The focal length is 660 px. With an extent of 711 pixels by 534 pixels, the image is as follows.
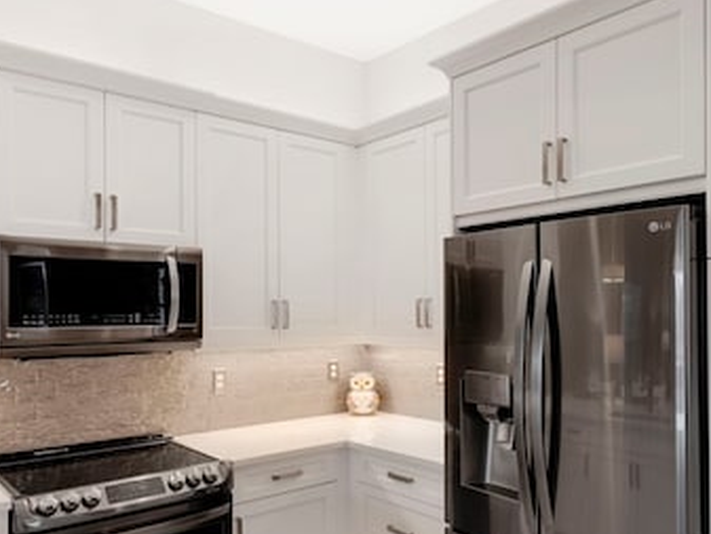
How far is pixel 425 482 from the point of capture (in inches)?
103

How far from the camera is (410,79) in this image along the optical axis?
3.73m

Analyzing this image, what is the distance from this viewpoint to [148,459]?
2686mm

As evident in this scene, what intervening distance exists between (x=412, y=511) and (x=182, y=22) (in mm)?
2552

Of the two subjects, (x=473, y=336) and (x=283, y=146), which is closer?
(x=473, y=336)

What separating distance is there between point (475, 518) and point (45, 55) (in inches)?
90.4

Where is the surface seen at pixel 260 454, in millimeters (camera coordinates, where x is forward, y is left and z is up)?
(2735, 395, -794)

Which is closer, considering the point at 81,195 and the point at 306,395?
the point at 81,195

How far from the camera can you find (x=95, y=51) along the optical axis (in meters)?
3.06

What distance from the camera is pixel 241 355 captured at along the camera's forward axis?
3.45 metres

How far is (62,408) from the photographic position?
284 cm

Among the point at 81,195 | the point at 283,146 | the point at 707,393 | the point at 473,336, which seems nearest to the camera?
the point at 707,393

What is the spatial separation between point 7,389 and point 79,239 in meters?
0.71

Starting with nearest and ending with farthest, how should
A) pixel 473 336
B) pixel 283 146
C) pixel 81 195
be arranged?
pixel 473 336 < pixel 81 195 < pixel 283 146

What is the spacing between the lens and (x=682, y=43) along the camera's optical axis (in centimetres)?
181

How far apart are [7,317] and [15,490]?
0.60 meters

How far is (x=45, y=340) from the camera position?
242 centimetres

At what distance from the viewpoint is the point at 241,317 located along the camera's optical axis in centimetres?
307

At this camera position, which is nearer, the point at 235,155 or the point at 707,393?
the point at 707,393

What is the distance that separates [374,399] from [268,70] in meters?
1.91

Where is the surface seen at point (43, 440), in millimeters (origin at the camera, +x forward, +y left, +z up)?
(2792, 1311, -735)

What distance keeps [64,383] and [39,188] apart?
85cm

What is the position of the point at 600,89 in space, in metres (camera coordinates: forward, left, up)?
(1.99, -0.75, 0.54)
